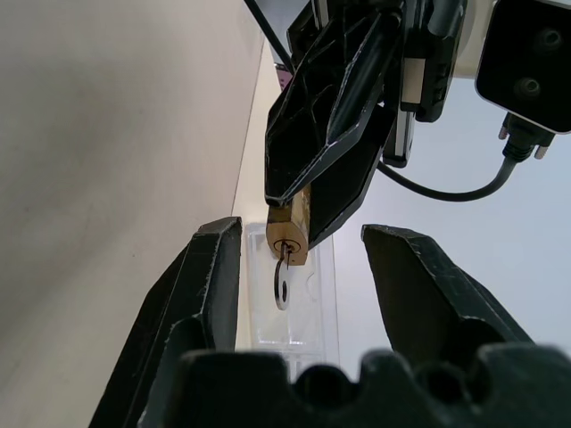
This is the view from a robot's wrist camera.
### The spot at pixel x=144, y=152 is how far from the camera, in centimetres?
Approx. 24.2 cm

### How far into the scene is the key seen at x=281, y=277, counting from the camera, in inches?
Approx. 3.7 in

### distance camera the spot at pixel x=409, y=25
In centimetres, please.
Approx. 10.9 cm

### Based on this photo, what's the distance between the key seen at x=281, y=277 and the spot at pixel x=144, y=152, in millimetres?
Approx. 185 mm

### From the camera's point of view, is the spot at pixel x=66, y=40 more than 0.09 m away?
Yes

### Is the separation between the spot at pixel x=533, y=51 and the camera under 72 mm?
No

